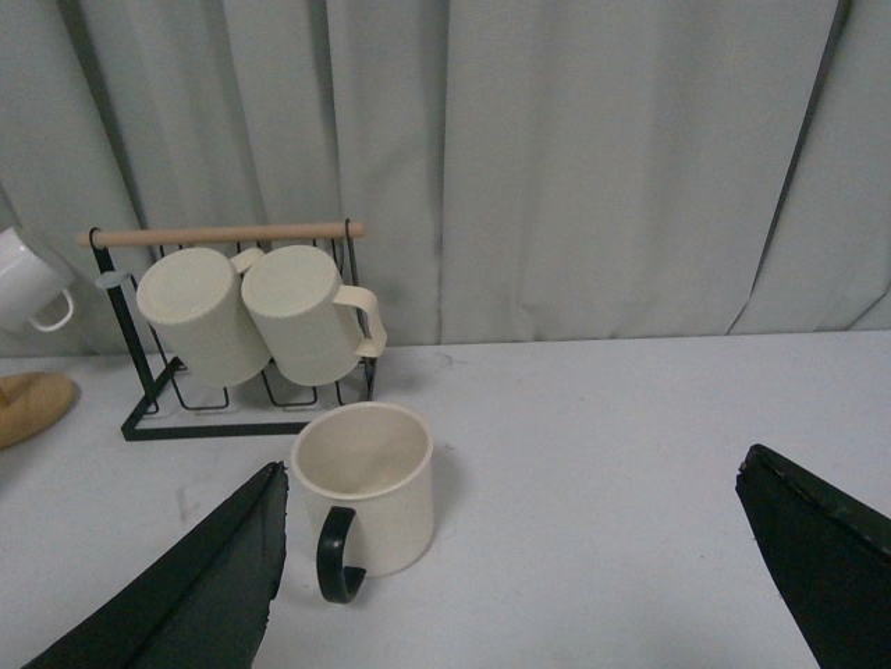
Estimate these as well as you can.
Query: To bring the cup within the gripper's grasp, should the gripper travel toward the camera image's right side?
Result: No
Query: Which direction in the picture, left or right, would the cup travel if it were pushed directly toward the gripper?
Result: Right
